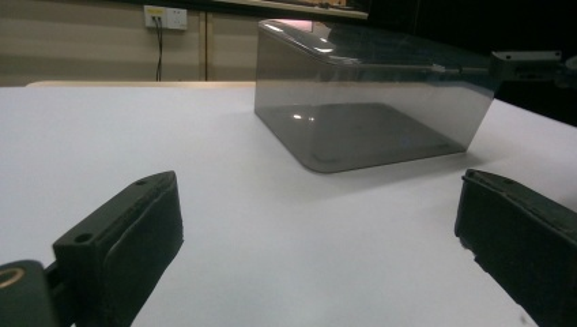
The surface at (411,179) is at a depth of 28 cm.
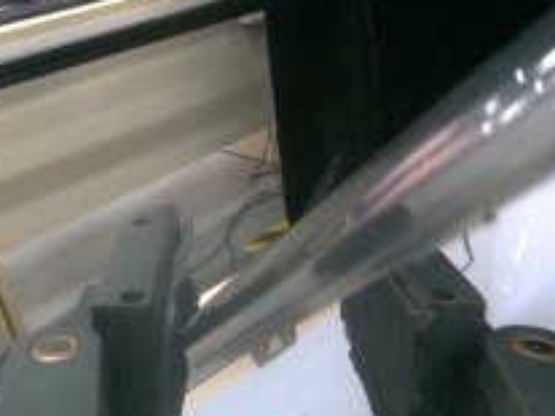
The surface at (239,221) is at a depth of 190 cm.
